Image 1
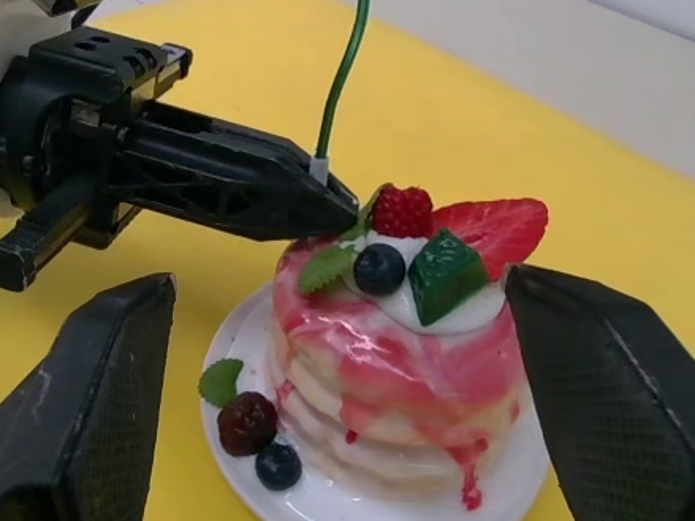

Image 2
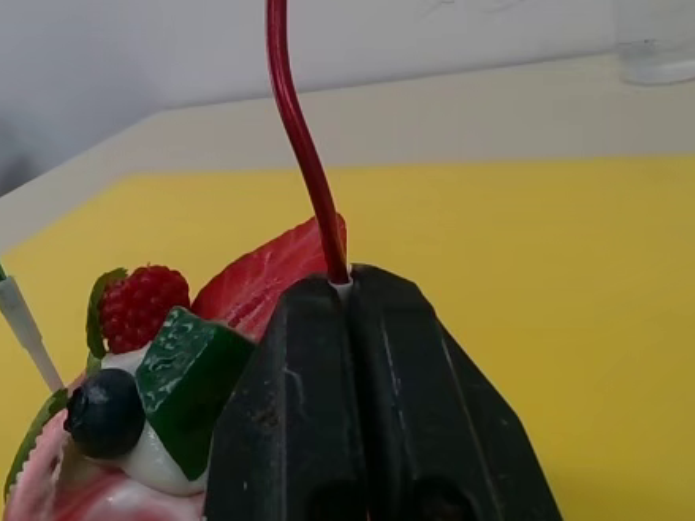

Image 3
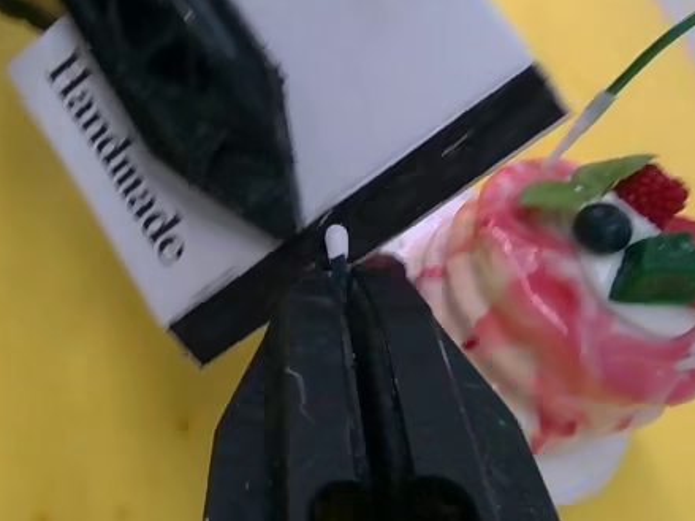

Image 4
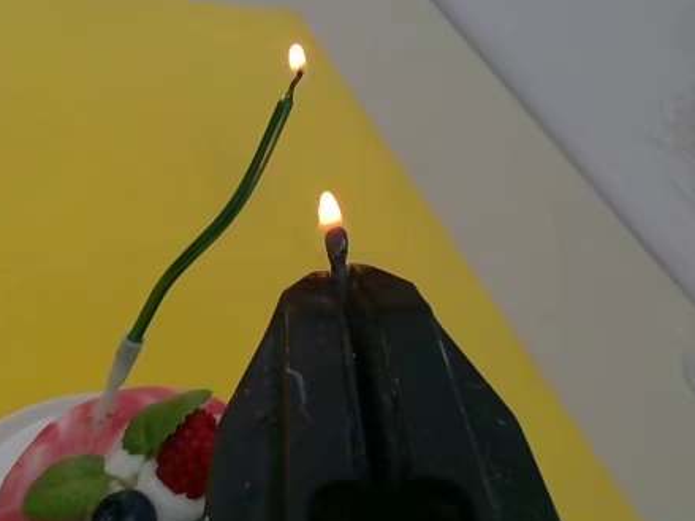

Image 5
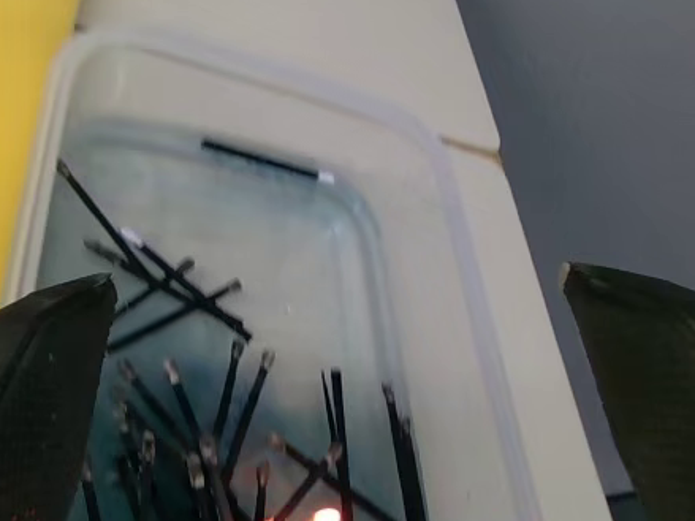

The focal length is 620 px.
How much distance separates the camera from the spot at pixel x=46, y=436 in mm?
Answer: 72 millimetres.
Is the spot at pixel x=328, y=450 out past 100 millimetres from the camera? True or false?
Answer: True.
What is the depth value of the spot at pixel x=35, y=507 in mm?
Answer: 69 millimetres.
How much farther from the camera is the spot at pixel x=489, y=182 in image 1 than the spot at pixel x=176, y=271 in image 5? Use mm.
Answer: 145 millimetres.
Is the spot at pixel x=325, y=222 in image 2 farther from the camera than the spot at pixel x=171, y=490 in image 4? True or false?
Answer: False.
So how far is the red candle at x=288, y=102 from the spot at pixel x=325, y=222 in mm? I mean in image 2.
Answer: 20 millimetres.
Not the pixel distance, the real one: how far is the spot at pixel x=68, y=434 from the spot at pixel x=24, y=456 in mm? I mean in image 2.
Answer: 15 millimetres.
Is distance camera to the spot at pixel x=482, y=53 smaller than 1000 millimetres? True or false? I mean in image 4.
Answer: True.
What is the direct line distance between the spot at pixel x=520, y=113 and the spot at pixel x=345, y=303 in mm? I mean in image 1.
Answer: 277 millimetres.
